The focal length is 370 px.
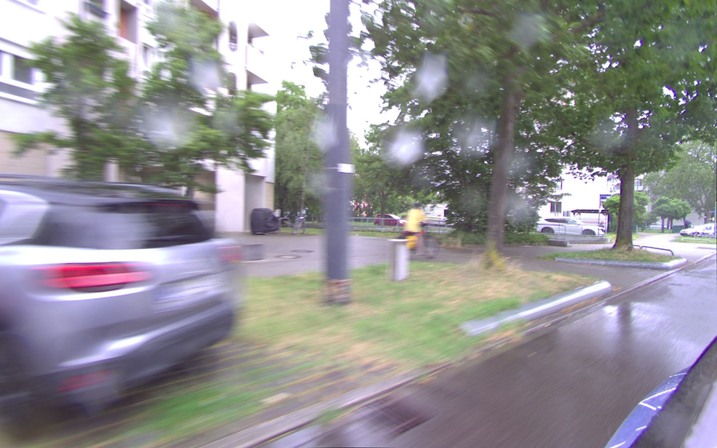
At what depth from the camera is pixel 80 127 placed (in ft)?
33.8

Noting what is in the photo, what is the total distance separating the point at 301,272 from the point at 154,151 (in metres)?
5.30

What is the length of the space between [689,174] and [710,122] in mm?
76329

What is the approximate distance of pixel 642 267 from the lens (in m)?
12.2

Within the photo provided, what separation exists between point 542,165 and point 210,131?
16089mm

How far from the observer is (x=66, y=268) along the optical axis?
2293 mm

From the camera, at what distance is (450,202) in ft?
57.1

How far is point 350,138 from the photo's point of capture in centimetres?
538

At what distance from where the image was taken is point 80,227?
240cm

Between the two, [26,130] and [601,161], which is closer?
[26,130]

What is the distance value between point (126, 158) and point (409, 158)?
10.9 m

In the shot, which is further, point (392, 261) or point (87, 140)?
point (87, 140)

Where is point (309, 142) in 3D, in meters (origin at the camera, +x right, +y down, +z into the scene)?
(-2.63, -4.39, 21.80)

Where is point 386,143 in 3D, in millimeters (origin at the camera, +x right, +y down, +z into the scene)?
(1517, -3434, 17287)

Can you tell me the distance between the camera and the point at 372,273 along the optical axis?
7.77 metres

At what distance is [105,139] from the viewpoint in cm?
942

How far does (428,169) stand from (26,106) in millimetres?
14512

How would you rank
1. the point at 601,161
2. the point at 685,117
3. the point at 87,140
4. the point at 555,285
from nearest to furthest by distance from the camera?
1. the point at 555,285
2. the point at 87,140
3. the point at 601,161
4. the point at 685,117

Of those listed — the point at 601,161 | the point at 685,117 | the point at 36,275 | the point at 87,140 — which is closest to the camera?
the point at 36,275

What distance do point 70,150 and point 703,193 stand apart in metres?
99.7

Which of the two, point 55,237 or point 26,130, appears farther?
point 26,130

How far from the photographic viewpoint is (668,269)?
477 inches

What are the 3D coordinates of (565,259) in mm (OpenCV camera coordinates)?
(7570, 1373, 13267)
